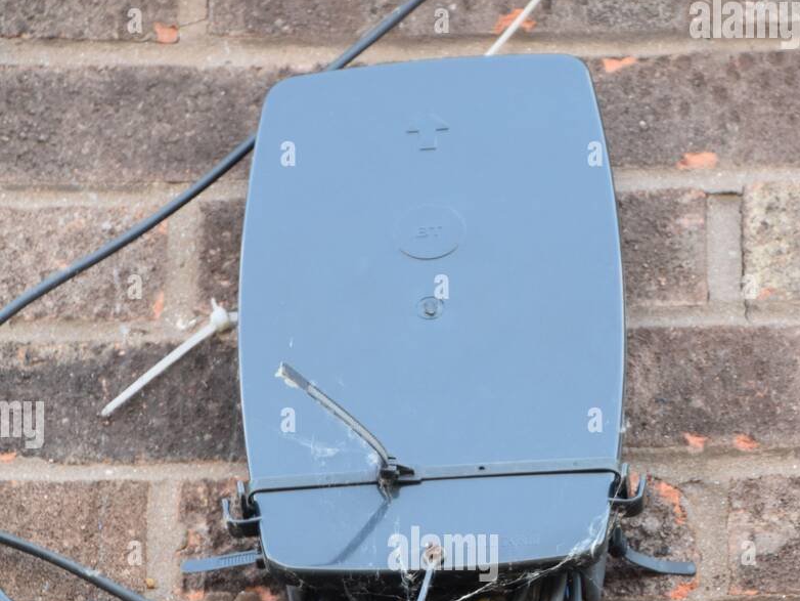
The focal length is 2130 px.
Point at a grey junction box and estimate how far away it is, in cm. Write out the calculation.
Pixel: (431, 319)
Edge pixels: (418, 566), (444, 58)
Size in pixels = sqrt((444 - 418)^2 + (566 - 58)^2) = 509 px
True size ≈ 20.8 cm
Depth = focal length * true size / size in pixels = 2130 * 20.8 / 509 = 87.0 cm
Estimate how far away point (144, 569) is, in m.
0.938
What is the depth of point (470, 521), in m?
0.833
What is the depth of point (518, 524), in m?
0.832
